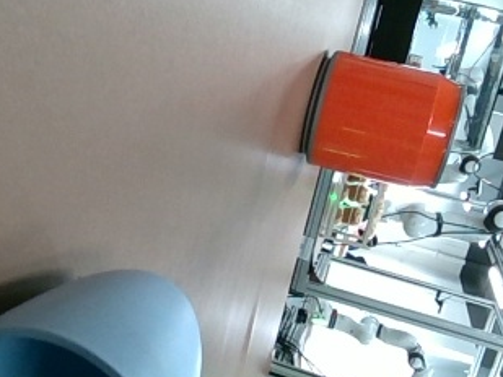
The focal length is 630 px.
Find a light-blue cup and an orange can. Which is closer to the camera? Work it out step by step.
Light-blue cup: pixel (108, 342), depth ~ 17.0 cm
Orange can: pixel (383, 117), depth ~ 89.4 cm
Comparison: 17.0 < 89.4
Answer: light-blue cup
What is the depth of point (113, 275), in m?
0.226
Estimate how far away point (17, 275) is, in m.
0.223
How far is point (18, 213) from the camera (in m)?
0.213
